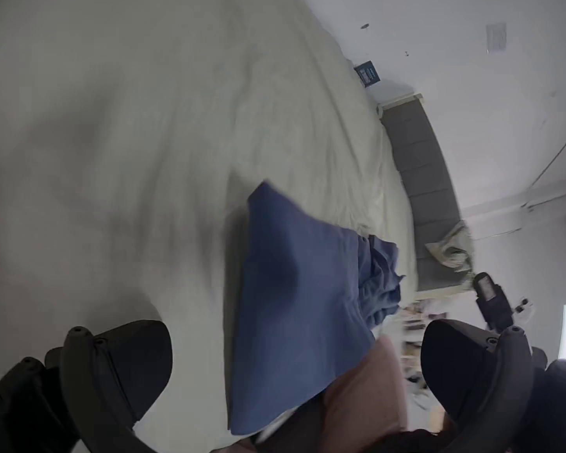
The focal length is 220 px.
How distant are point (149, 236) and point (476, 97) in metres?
2.002

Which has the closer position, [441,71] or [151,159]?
[151,159]

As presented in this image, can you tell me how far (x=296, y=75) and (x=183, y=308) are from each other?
322mm

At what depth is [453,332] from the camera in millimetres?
61

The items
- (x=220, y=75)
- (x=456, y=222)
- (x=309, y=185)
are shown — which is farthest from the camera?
(x=456, y=222)

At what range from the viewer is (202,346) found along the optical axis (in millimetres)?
112

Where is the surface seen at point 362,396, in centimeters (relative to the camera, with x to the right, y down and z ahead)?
(15.8, 35.9, 35.8)

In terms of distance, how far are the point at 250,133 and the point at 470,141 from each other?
2429 millimetres

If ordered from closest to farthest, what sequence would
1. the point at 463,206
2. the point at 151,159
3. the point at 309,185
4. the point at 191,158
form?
1. the point at 151,159
2. the point at 191,158
3. the point at 309,185
4. the point at 463,206

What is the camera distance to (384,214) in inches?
23.33

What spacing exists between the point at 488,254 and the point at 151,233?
3.892 meters

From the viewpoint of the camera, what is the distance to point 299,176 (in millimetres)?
231

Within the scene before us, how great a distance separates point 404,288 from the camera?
760 millimetres

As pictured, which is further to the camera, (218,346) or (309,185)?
(309,185)

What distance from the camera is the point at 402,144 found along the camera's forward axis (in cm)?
109.1

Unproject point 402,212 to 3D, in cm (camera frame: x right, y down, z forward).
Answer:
(53.2, -5.9, 89.4)

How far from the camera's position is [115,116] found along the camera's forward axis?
87 millimetres

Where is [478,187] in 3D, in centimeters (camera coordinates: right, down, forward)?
(256.1, -46.8, 213.5)

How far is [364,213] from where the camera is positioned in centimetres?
42.3

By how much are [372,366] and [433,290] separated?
25.86 inches

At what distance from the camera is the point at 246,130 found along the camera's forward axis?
173 millimetres

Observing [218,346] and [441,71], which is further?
[441,71]

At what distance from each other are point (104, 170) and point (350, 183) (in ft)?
1.193
